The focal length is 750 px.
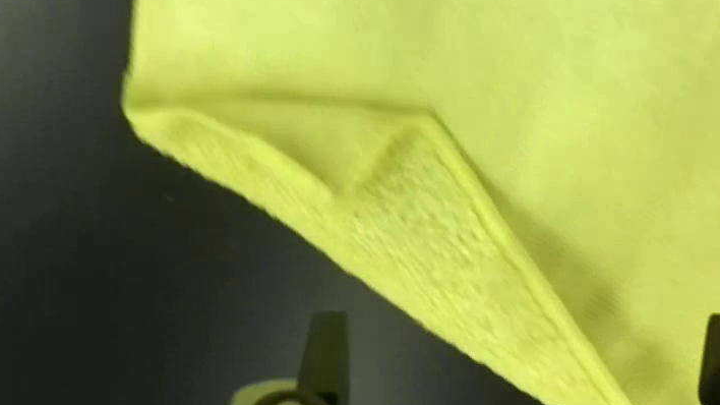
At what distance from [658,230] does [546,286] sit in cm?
3.7

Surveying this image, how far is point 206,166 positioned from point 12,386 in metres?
0.134

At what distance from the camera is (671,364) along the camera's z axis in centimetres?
22.2

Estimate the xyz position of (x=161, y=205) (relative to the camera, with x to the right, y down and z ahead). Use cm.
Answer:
(-6.3, 0.1, 24.2)

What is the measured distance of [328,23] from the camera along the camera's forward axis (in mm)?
203

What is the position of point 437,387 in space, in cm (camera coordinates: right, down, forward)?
(2.7, 6.5, 25.8)

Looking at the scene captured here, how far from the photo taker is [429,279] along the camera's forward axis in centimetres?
21.8

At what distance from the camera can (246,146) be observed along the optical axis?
0.684ft

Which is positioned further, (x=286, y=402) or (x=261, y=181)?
(x=261, y=181)

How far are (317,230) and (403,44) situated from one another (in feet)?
0.190

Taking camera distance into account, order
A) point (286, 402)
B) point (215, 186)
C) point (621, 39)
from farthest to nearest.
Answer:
point (215, 186) > point (621, 39) > point (286, 402)

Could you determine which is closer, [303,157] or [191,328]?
[303,157]

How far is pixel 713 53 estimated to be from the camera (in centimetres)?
19.7

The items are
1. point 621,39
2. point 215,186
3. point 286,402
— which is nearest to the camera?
point 286,402

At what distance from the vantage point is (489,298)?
21.7 centimetres

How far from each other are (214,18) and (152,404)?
0.482 feet

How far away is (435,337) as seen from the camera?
0.249 m

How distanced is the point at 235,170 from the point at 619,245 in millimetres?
114

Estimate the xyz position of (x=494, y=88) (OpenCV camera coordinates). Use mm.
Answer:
(37, -31, 205)

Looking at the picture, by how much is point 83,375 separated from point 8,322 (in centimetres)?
3.2

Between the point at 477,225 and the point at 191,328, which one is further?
the point at 191,328

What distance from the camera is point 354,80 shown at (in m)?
0.207

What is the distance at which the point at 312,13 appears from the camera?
0.202 m
